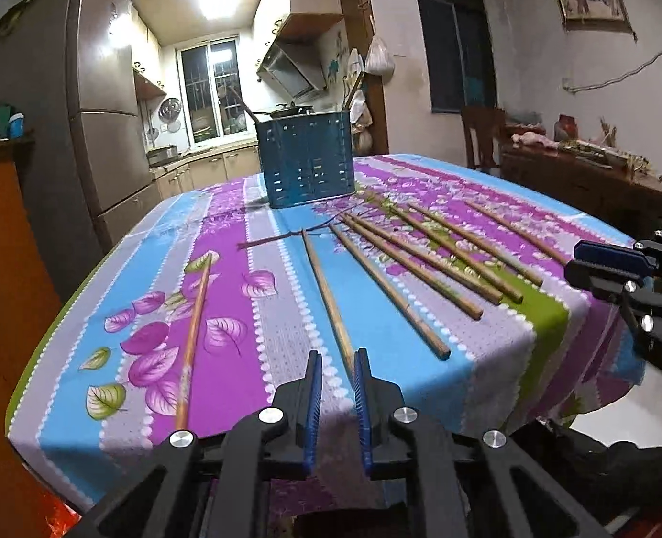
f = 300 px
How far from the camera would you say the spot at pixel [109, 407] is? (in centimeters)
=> ~14.1 centimeters
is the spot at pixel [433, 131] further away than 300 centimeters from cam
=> nope
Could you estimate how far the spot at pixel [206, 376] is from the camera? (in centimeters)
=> ~16.7 centimeters
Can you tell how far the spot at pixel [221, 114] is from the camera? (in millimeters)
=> ~3128 millimeters
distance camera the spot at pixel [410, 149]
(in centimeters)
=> ~170.4 centimeters
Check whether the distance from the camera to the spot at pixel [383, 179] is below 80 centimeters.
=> yep
